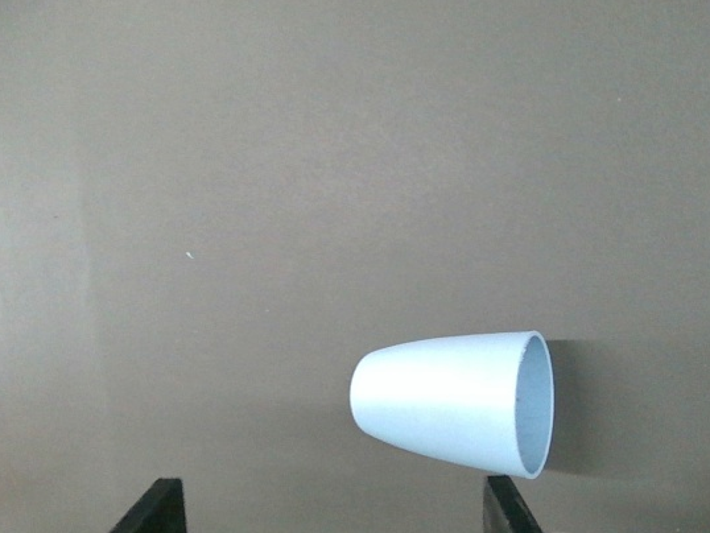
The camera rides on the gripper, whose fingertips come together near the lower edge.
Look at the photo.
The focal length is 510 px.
what's the side-to-side gap from the fingers to the cup -> Right 59 millimeters
What's the remaining forward stroke to the cup? -> 95 millimeters
Am I supposed to move up or down in my camera frame to point at the cup? -> Up
